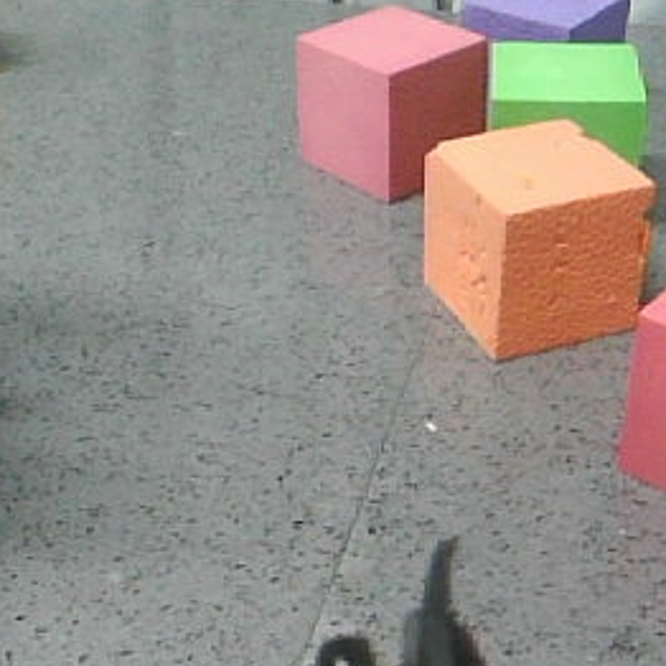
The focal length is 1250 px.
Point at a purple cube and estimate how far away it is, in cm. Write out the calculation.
Position in the image: (540, 3)
Edges: (466, 2), (629, 6)
Apparent size = √((629 - 466)² + (6 - 2)²) = 163 px
Physical size ≈ 7.7 cm
Distance = focal length · physical size / apparent size = 1250 · 7.7 / 163 = 59.0 cm
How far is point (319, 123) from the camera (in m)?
0.566
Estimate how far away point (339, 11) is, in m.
0.753
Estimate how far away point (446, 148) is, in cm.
46.0
